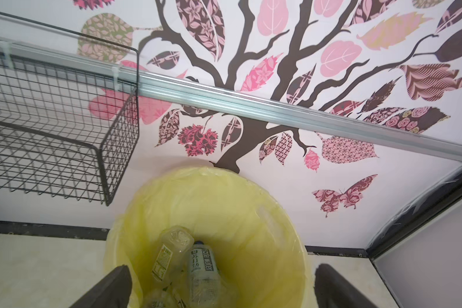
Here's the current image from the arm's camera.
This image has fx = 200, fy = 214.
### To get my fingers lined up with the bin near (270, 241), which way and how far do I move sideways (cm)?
right 9.5

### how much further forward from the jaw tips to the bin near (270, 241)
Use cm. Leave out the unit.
19.9

